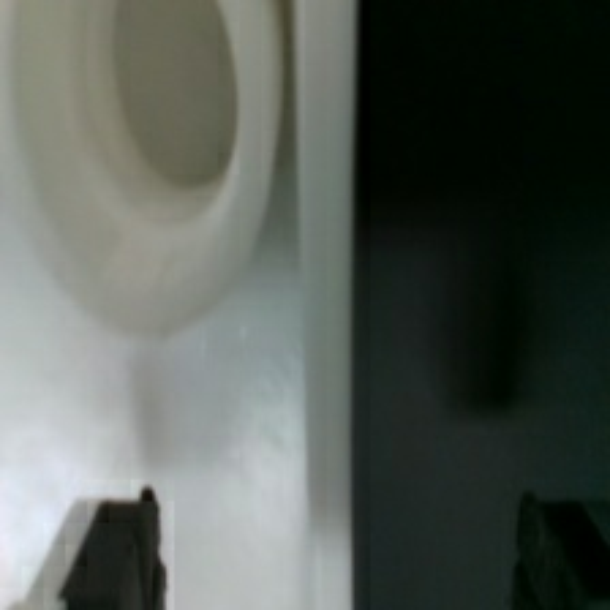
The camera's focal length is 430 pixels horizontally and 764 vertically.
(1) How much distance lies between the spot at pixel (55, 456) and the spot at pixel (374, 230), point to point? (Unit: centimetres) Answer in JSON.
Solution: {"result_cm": 7.5}
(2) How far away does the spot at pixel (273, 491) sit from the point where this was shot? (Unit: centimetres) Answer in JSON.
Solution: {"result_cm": 10.0}
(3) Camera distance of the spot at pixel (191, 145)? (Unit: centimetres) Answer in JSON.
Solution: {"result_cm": 8.1}
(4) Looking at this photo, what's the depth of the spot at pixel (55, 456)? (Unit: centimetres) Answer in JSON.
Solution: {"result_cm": 9.6}
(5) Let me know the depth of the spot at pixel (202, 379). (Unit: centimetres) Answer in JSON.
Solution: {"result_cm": 9.3}
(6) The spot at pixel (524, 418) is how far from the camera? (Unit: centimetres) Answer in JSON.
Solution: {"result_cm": 9.8}
